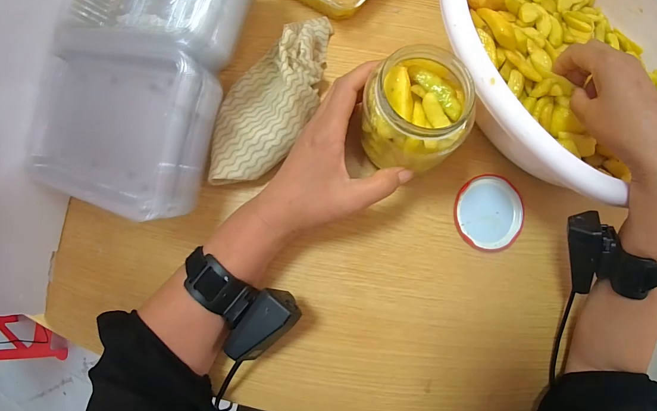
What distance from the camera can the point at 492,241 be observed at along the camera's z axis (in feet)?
1.060

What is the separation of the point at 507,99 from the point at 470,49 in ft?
0.144

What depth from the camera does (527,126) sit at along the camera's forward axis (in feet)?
0.705

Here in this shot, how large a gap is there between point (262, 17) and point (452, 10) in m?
0.224

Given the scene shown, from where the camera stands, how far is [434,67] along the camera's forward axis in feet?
0.844

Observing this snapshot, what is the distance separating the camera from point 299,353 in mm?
317

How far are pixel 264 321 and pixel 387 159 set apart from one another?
0.520 ft

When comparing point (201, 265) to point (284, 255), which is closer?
point (201, 265)

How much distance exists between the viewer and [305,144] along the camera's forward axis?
274 mm

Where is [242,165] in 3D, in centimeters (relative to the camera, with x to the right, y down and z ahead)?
(-7.7, -3.4, 31.7)

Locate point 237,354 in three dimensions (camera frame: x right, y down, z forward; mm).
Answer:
(-75, 121, 274)

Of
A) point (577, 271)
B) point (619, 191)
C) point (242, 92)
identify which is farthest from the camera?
point (242, 92)

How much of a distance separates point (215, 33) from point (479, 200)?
0.918 ft

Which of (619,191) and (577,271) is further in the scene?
(577,271)

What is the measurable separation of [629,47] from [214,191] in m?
0.498

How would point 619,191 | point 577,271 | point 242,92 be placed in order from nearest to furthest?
1. point 619,191
2. point 577,271
3. point 242,92

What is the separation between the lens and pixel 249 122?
12.56 inches

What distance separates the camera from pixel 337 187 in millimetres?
271

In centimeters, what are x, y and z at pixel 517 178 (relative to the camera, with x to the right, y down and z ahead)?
(18.9, -2.5, 33.3)

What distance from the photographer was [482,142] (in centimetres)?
33.4

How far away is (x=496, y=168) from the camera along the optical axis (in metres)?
0.334

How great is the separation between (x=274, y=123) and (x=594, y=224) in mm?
285
